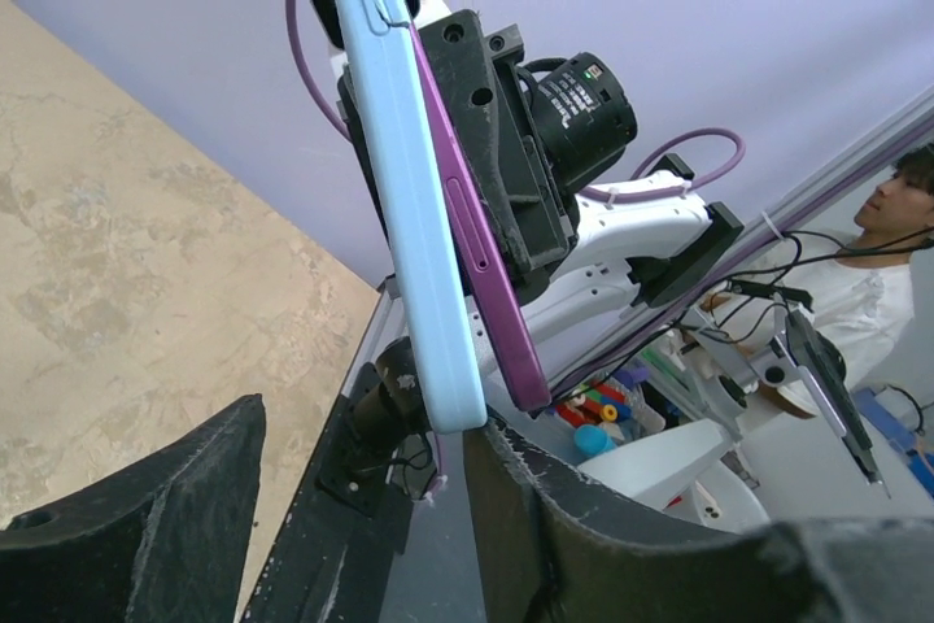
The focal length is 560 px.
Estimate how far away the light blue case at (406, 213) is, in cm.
11.0
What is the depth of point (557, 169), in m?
0.292
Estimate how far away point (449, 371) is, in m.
0.112
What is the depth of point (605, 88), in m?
0.278
